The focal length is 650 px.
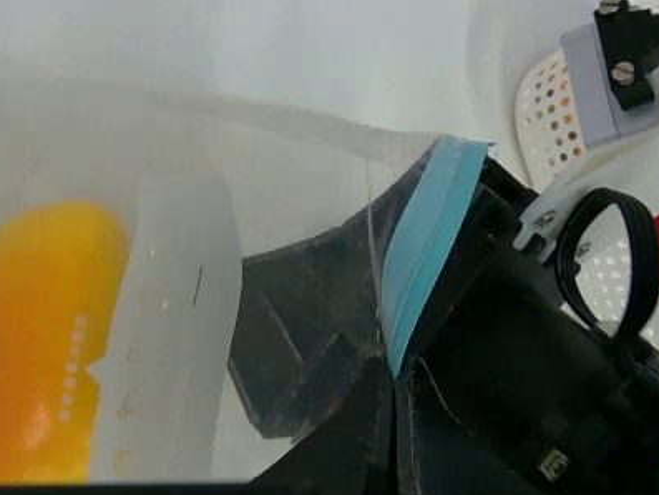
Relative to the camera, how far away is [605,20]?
0.547ft

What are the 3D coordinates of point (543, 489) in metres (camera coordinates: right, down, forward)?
(0.050, 0.057, 0.145)

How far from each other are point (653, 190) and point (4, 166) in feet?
0.757

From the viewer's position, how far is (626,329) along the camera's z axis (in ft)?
0.539

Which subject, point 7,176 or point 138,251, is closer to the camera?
point 7,176

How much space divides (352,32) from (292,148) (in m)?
0.091

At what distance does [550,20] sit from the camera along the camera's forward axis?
53.7 centimetres

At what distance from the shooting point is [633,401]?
14.8cm

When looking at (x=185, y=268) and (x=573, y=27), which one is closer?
(x=185, y=268)

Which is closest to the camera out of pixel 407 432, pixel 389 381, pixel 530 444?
pixel 407 432

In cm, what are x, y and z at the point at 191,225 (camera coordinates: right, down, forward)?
(-6.2, -1.0, 30.3)

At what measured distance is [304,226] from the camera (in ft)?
1.127

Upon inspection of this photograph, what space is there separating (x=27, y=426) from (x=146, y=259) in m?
0.080

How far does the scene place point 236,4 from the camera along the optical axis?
0.341m

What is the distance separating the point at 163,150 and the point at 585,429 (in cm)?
22.4

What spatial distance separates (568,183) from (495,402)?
0.059 m

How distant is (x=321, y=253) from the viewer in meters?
0.198

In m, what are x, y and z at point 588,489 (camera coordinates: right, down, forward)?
(0.060, 0.056, 0.141)

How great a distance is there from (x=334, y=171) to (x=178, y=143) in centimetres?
9.0

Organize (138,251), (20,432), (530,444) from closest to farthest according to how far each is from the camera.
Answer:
1. (530,444)
2. (20,432)
3. (138,251)

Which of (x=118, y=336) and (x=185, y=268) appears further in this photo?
(x=185, y=268)

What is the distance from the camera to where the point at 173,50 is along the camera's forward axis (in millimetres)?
314

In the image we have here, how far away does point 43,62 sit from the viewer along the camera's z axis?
0.908 feet
